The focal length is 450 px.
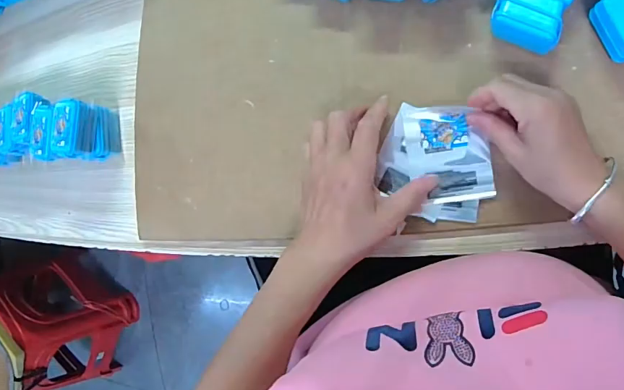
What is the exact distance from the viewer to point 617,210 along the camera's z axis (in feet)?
0.91

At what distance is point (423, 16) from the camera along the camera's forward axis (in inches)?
15.13

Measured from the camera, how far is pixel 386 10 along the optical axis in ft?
1.29

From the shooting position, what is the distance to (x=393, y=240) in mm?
400

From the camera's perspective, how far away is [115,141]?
0.50 m

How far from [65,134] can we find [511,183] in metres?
0.45

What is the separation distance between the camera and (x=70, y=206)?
21.23 inches

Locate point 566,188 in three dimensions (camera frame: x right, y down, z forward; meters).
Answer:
(0.189, -0.002, 0.296)

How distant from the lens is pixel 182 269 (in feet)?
4.38

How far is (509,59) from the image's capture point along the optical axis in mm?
358

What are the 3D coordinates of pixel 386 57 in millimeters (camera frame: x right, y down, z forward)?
(67, -127, 394)

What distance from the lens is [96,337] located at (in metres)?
1.25

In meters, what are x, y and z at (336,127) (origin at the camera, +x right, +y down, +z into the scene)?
(0.020, -0.056, 0.364)

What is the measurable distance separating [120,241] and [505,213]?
433mm
